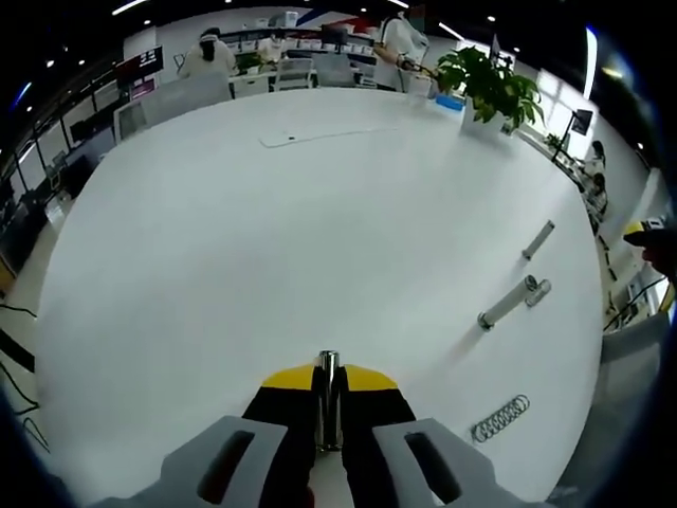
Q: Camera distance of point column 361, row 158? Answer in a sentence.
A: Looking through the camera, point column 361, row 158 is about 0.294 m away.
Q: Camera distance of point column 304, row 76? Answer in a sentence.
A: Looking through the camera, point column 304, row 76 is about 2.026 m away.
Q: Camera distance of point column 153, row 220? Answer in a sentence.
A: Looking through the camera, point column 153, row 220 is about 0.194 m away.
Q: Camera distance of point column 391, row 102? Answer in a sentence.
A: Looking through the camera, point column 391, row 102 is about 0.676 m away.
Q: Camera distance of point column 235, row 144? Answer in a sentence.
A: Looking through the camera, point column 235, row 144 is about 0.315 m away.
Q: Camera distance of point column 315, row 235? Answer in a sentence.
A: Looking through the camera, point column 315, row 235 is about 0.191 m away.
